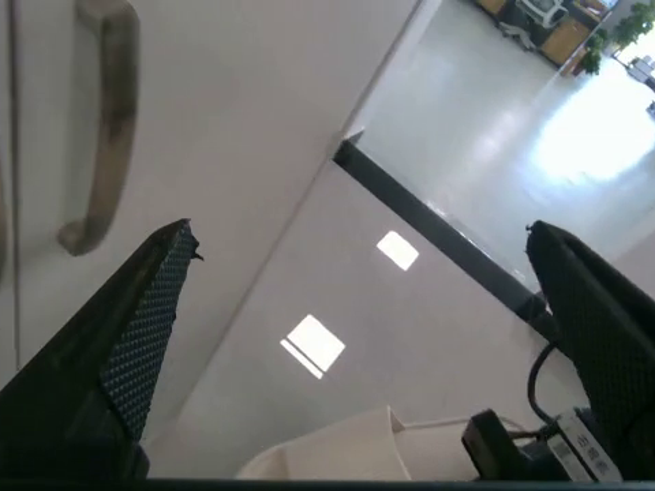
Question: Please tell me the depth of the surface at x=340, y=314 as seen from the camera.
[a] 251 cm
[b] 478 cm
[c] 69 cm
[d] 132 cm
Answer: d

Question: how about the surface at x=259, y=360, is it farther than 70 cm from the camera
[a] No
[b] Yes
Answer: b

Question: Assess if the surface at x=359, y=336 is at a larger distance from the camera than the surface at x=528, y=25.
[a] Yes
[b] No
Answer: b

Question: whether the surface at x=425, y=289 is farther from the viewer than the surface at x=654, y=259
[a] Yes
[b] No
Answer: a

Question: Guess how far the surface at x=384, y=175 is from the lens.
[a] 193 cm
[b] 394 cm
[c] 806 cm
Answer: a

